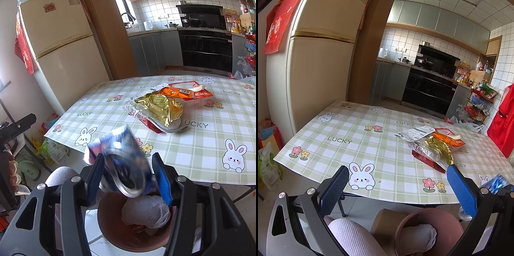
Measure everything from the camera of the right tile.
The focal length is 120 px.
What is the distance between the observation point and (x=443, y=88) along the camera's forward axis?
193.9 centimetres

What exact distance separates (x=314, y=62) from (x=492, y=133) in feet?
5.16

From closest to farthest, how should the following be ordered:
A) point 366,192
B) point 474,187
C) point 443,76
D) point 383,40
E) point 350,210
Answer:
point 474,187
point 366,192
point 350,210
point 443,76
point 383,40

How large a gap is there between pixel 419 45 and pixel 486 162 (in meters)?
2.45

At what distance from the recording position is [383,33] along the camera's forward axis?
2.18 metres

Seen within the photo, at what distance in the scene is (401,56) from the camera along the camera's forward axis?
2.35 metres

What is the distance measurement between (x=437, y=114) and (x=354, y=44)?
1971 millimetres

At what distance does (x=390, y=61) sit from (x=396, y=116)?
1.41 m

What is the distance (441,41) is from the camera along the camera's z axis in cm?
192.7

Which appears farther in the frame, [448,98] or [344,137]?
[448,98]

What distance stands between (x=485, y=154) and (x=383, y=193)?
0.62 metres

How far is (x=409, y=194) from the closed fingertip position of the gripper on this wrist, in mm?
213

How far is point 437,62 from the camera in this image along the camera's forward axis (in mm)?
2090

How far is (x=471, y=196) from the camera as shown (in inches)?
2.25

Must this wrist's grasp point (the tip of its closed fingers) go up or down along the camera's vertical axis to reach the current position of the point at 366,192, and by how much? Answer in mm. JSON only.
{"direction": "down", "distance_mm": 123}

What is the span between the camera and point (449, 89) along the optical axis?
1.91m

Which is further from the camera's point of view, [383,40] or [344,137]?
[383,40]

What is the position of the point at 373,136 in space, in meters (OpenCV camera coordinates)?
(-0.050, 0.035, 0.477)

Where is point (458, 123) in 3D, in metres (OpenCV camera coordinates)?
(1.126, -0.085, 1.644)

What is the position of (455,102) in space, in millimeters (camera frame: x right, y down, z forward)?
(1256, -482, 1926)

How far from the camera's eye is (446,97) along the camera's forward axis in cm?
199.7

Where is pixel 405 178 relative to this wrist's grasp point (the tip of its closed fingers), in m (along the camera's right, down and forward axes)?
(0.043, 0.110, 0.201)

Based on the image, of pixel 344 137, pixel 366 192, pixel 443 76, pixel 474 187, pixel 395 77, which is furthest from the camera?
pixel 395 77

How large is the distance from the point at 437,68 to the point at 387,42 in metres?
1.29

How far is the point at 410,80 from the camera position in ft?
6.77

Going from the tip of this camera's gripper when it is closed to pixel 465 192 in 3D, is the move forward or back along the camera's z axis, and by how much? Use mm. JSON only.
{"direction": "back", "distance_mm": 63}
